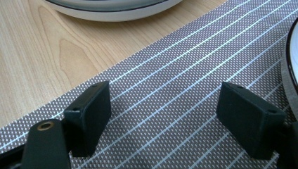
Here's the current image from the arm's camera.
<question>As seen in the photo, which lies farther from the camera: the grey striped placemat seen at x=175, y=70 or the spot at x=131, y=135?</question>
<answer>The grey striped placemat seen at x=175, y=70 is further away.</answer>
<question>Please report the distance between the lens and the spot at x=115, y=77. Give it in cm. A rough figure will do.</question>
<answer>Looks like 12 centimeters.</answer>
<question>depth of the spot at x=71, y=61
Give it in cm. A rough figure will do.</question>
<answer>It's 13 centimeters away.</answer>
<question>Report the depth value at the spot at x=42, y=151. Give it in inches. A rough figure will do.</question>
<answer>It's 2 inches away.</answer>
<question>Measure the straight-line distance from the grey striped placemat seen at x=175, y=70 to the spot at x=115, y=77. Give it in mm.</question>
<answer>Approximately 47 millimeters.</answer>
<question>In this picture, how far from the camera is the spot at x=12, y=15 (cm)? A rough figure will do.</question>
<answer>Close to 15 centimeters.</answer>
